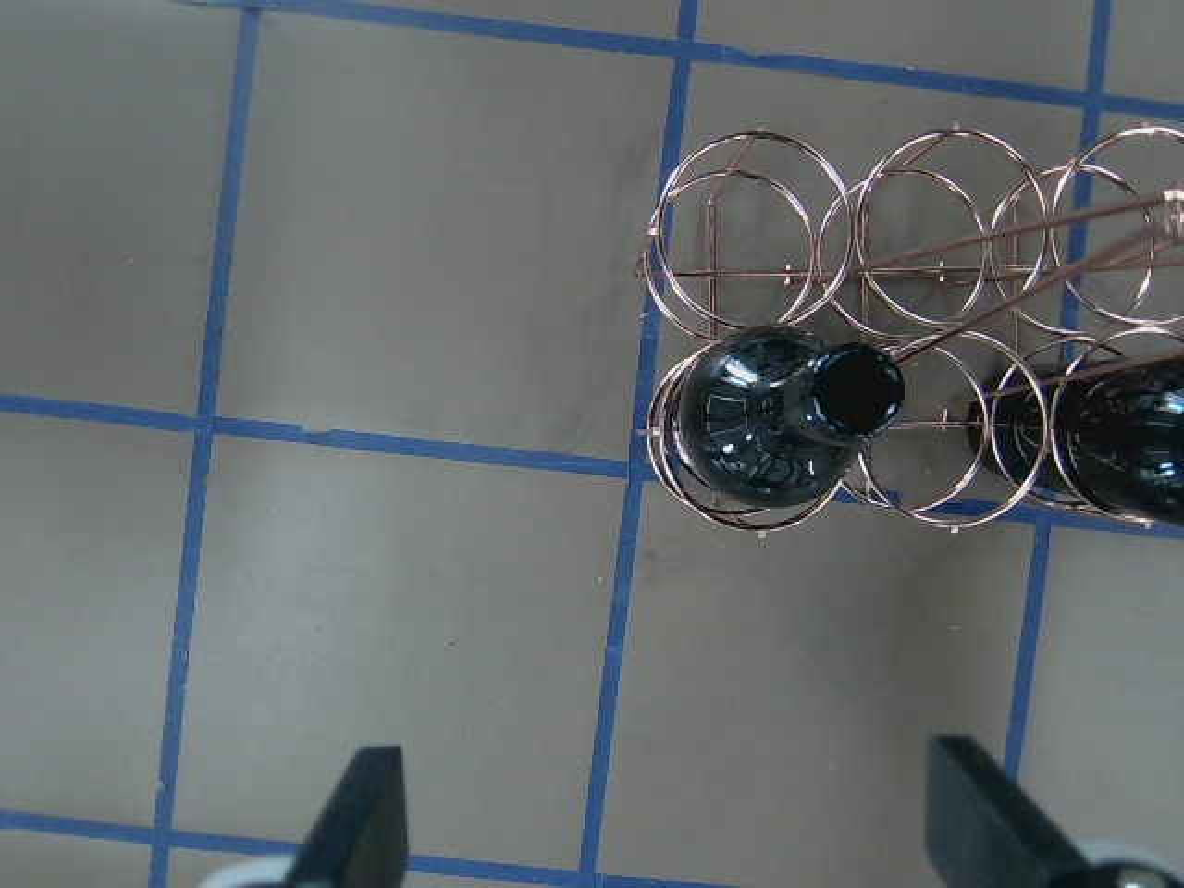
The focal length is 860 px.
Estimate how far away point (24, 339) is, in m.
0.48
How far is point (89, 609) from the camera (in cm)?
48.1
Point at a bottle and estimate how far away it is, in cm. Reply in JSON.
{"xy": [787, 406], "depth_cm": 25.7}
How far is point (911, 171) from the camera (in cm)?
47.6
